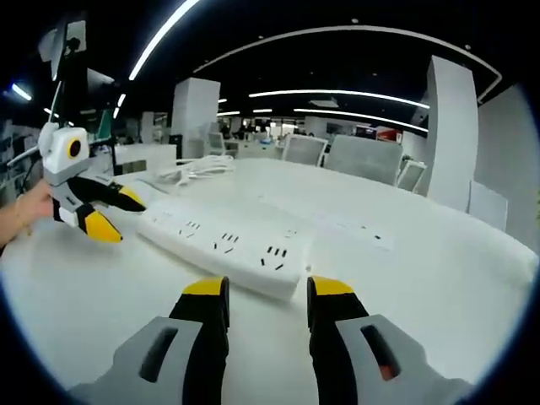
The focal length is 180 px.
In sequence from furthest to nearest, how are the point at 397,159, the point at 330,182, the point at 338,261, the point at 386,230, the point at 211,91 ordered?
1. the point at 211,91
2. the point at 397,159
3. the point at 330,182
4. the point at 386,230
5. the point at 338,261

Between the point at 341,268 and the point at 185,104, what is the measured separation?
15.473ft

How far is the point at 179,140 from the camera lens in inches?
153.50

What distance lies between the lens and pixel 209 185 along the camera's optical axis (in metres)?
0.43

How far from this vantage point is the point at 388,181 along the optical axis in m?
0.80

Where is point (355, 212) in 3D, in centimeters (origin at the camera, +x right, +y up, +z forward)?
(18.5, -2.2, 34.9)

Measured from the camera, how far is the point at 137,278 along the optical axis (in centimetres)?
12.7

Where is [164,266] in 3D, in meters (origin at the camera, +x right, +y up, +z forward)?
(-0.107, -0.066, 0.152)

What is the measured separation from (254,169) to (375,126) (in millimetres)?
4353

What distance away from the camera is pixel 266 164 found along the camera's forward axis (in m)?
0.81

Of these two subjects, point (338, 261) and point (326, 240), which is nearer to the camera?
point (338, 261)

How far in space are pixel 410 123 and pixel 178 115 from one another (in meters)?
5.79

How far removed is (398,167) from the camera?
739 mm

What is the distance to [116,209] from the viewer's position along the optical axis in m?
0.25

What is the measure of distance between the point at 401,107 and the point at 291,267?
4.84 metres

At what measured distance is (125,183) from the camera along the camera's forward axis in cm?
39.9

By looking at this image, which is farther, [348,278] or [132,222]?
[132,222]
